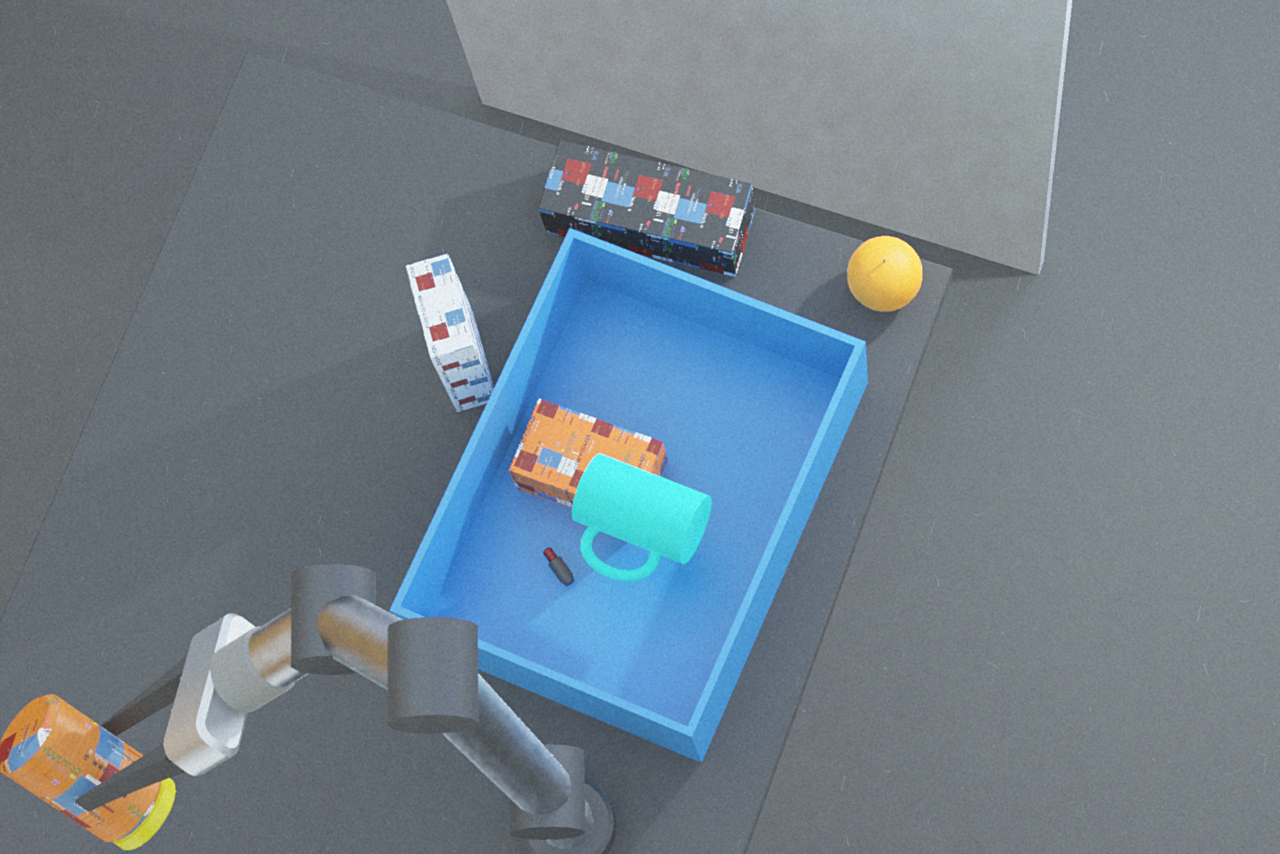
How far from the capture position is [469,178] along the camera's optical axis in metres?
2.950

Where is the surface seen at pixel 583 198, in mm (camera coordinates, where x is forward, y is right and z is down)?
(2862, -54, -220)

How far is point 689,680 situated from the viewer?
2775 mm

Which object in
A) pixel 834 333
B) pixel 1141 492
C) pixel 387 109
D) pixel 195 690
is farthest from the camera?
pixel 1141 492

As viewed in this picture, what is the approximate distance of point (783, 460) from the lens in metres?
2.831

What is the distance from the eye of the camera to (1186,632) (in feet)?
11.980

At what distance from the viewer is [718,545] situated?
2811 mm

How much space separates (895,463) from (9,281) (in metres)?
1.195

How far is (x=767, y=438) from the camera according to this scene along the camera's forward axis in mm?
2839

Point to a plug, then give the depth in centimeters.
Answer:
[559,567], 280.4 centimeters

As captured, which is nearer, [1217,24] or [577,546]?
[577,546]

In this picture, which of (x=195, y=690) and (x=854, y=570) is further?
(x=854, y=570)

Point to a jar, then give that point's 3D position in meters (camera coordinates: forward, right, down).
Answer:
(77, 765), at (2.386, -0.451, 0.272)

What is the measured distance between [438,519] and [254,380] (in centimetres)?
29.7

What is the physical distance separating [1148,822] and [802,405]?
39.49 inches

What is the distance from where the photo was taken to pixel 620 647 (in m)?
2.790

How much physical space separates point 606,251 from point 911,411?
105.8cm

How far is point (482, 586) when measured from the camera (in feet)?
9.253

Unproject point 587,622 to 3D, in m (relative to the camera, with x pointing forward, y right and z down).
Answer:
(2.800, -0.049, 0.184)
